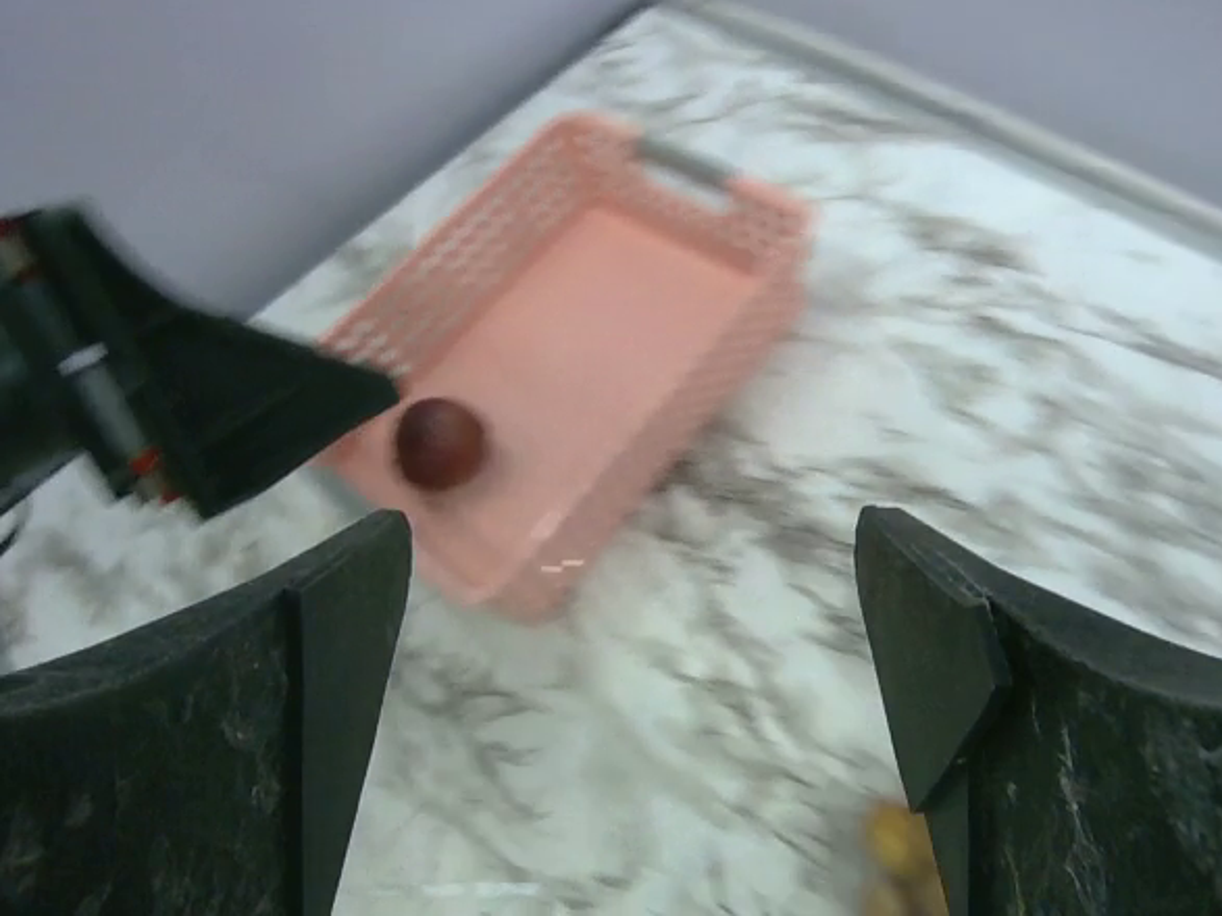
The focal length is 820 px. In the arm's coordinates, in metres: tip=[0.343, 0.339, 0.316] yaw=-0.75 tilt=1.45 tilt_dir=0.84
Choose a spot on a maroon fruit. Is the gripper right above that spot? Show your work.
Maroon fruit: pixel (442, 436)
Where the gripper would land: (771, 779)
Offset right in the image ~ -0.172 m
Offset up in the image ~ 0.188 m
Image right, in the arm's axes = (cos(yaw), sin(yaw)) = (cos(-0.75), sin(-0.75)) = (0.732, -0.682)
Image up, in the arm's axes = (-sin(yaw), cos(yaw)) = (0.682, 0.732)
Move = offset right * image right + offset up * image up = -0.172 * (0.732, -0.682) + 0.188 * (0.682, 0.732) = (0.002, 0.255) m
Target = tip + move = (0.343, 0.339) + (0.002, 0.255) = (0.345, 0.594) m
Length of the move = sqrt(0.002**2 + 0.255**2) = 0.255 m
Lined up (within 0.02 m)? 0.255 >= 0.02, so no
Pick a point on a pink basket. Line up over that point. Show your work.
Pink basket: pixel (594, 307)
Where the gripper would land: (771, 779)
Offset right in the image ~ -0.097 m
Offset up in the image ~ 0.310 m
Image right, in the arm's axes = (cos(yaw), sin(yaw)) = (cos(-0.75), sin(-0.75)) = (0.732, -0.682)
Image up, in the arm's axes = (-sin(yaw), cos(yaw)) = (0.682, 0.732)
Move = offset right * image right + offset up * image up = -0.097 * (0.732, -0.682) + 0.310 * (0.682, 0.732) = (0.140, 0.293) m
Target = tip + move = (0.343, 0.339) + (0.140, 0.293) = (0.483, 0.632) m
Length of the move = sqrt(0.140**2 + 0.293**2) = 0.325 m
Lined up before the move (within 0.02 m)? 0.325 >= 0.02, so no
